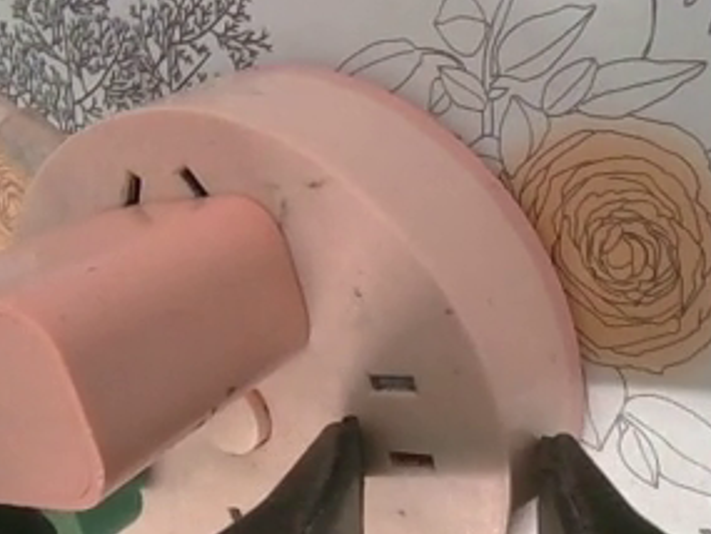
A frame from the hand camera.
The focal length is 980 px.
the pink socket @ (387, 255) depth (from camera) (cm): 13.3
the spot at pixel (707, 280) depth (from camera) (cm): 13.8
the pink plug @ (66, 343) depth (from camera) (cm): 11.1
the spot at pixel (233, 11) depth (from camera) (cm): 17.5
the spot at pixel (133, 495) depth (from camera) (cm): 18.3
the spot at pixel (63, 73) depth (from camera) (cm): 20.7
